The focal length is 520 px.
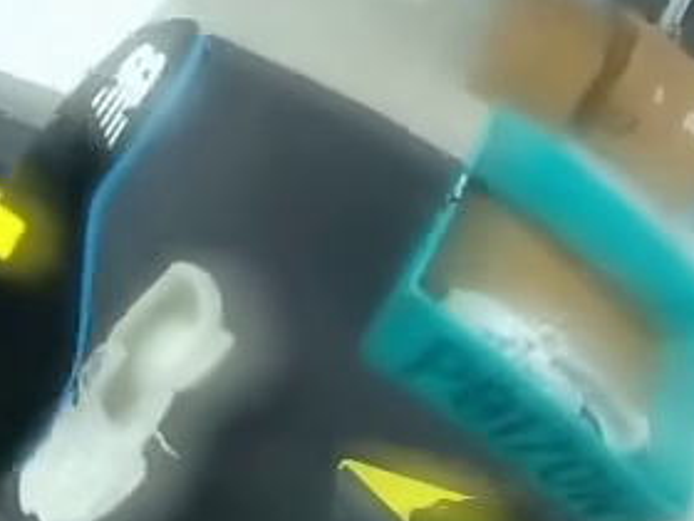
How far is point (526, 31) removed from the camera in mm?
1666

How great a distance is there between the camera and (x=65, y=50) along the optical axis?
559mm

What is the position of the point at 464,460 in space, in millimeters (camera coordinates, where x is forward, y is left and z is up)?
(544, -143, -211)

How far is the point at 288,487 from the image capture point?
1.593ft

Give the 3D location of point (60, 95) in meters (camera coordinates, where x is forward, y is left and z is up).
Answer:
(0.530, 0.325, 0.203)

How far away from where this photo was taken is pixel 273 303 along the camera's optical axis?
570 millimetres

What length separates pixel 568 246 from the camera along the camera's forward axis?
2.219ft

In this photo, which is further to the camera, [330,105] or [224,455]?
[330,105]

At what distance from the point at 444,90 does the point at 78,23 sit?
1623 mm

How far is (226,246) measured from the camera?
0.589 metres

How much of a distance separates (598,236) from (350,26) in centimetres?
174.2

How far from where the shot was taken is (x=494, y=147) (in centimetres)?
62.5

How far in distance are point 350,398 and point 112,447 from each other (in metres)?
0.256

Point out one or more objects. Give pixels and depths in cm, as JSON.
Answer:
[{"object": "shoe", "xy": [135, 385], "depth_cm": 42.4}]

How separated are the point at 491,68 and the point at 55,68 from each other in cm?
167.0

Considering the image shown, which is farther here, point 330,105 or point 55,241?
point 330,105

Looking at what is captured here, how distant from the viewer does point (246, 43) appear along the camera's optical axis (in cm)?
190.7
